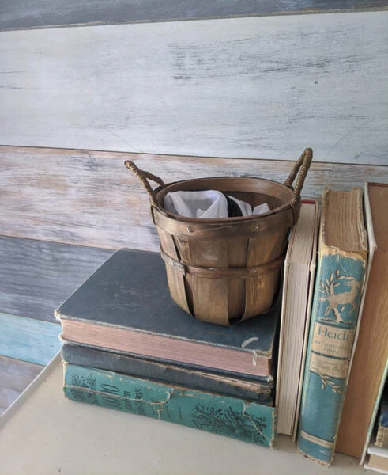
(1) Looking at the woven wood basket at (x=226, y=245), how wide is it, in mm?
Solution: Approximately 183 mm.
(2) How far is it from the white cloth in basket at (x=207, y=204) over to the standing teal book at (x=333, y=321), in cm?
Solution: 17.9 cm or so.
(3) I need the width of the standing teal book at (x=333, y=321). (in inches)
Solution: Around 1.5 in, I'd say.
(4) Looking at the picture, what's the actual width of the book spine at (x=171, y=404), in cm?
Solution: My estimate is 3.3 cm.
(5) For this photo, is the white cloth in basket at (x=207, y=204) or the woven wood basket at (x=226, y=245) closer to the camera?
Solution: Going with the woven wood basket.
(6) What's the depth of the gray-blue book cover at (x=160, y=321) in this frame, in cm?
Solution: The depth is 57.2 cm.
